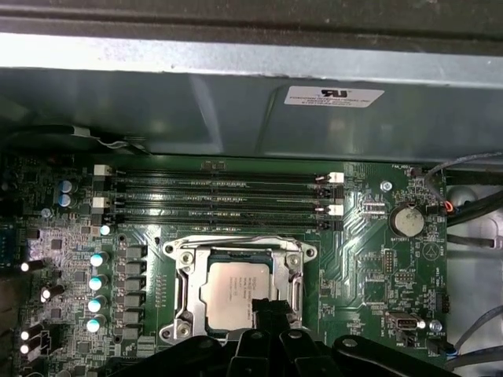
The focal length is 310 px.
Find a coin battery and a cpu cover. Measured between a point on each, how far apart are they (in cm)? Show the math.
Coin battery: pixel (405, 221), depth ~ 20.8 cm
Cpu cover: pixel (236, 251), depth ~ 20.6 cm
Offset in the image plane ~ 11.5 cm
Depth offset = 20.8 - 20.6 = 0.2 cm
Distance = sqrt(offset in the image plane**2 + depth offset**2) = sqrt(11.5**2 + 0.2**2) = 11.5 cm
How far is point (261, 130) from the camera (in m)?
0.150
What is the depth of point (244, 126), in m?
0.143
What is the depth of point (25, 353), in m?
0.189
